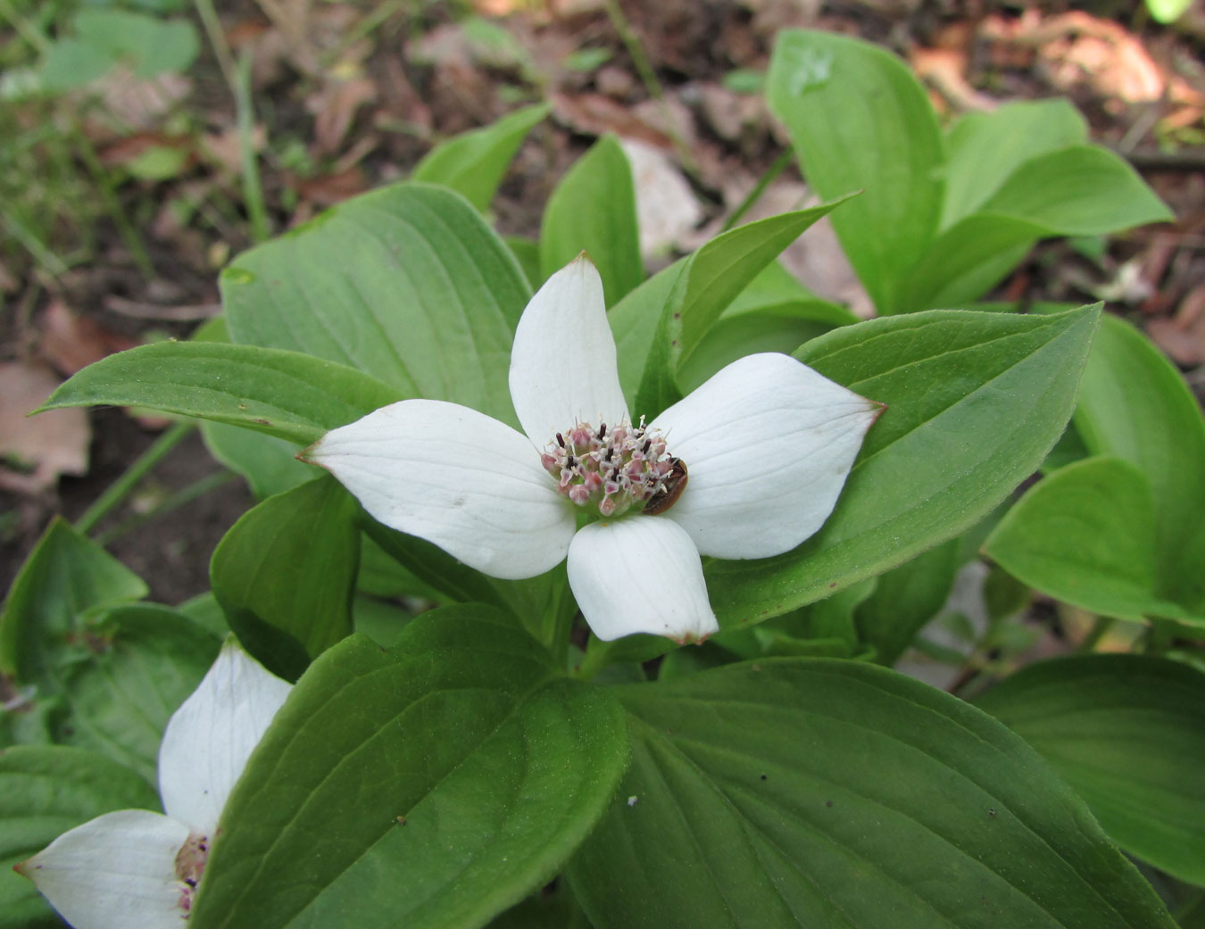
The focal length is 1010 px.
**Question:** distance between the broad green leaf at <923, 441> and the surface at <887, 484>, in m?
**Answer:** The distance is about 0.004 metres.

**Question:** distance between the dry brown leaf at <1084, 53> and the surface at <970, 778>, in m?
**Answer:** The distance is about 0.164 metres.

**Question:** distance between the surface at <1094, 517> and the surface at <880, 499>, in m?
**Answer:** The distance is about 0.035 metres.

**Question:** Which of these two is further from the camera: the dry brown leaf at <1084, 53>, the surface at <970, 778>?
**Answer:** the dry brown leaf at <1084, 53>

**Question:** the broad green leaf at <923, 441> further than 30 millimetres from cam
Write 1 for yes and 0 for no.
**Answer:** 1

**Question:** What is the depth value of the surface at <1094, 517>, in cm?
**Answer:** I'd say 8.7 centimetres.

